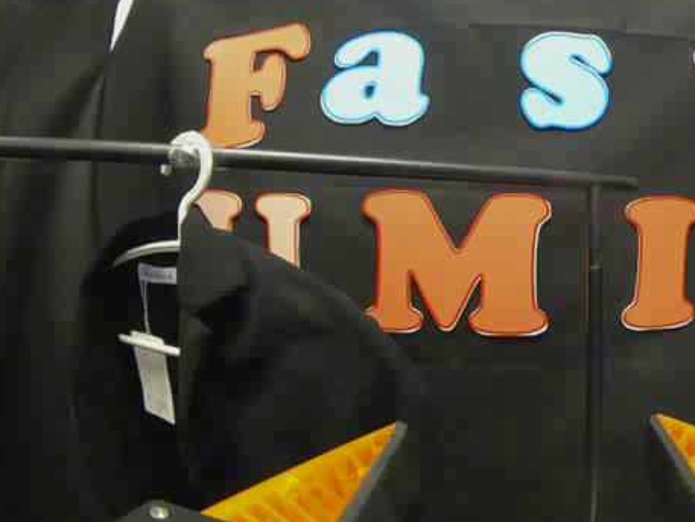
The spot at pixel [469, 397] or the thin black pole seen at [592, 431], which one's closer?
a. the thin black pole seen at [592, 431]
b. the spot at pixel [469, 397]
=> a.
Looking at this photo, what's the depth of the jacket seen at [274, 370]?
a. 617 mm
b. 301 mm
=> b.
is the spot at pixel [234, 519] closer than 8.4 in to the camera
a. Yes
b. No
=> a.
